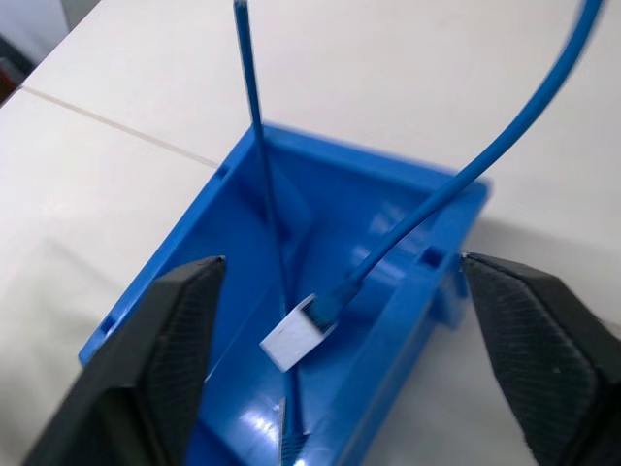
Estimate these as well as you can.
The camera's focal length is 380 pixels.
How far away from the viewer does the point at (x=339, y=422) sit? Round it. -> Around 12cm.
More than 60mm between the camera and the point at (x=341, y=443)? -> Yes.
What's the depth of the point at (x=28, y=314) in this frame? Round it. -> Around 34cm.
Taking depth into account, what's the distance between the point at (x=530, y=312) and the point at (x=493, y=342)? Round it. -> Around 2cm.
